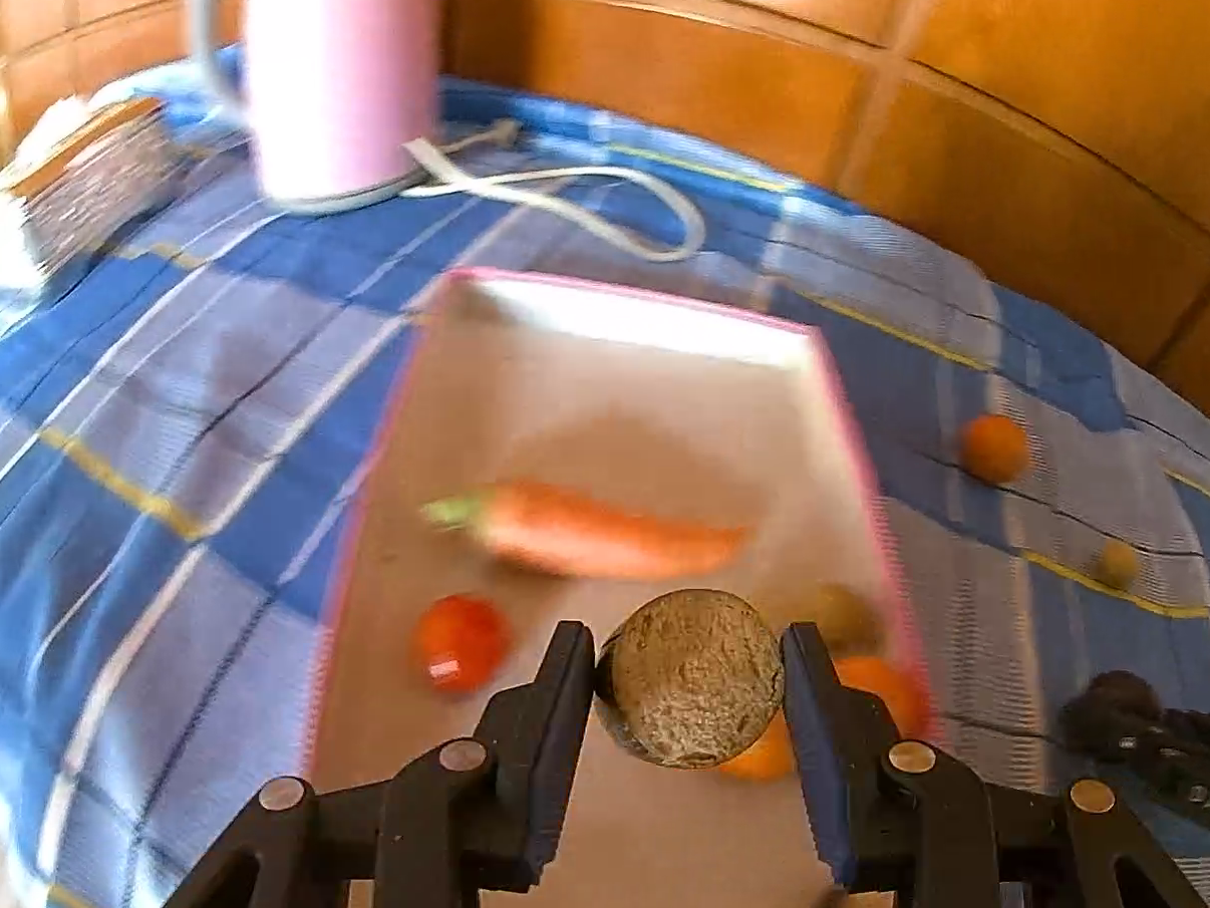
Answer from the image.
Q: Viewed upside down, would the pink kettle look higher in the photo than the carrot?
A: No
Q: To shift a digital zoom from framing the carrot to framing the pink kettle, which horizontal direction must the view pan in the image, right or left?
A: Left
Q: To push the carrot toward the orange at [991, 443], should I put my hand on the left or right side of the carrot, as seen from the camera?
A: Left
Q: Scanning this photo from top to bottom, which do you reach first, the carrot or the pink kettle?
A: The pink kettle
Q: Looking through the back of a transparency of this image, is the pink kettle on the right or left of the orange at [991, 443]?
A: Right
